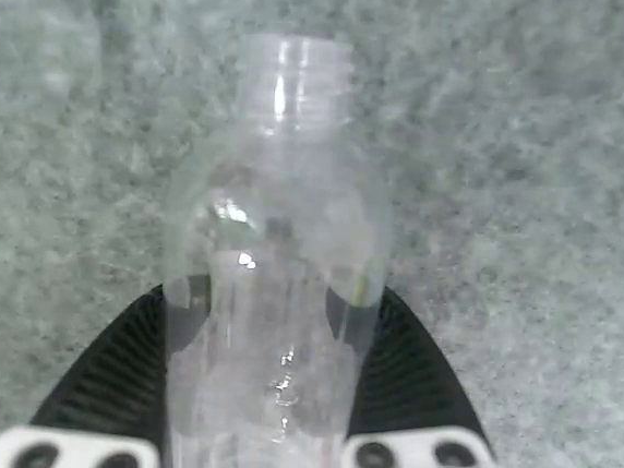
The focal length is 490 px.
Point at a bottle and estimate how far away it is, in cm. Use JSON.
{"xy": [278, 225], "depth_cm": 10.9}
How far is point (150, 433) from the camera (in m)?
0.079
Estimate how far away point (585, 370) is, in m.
0.142
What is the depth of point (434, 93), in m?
0.109
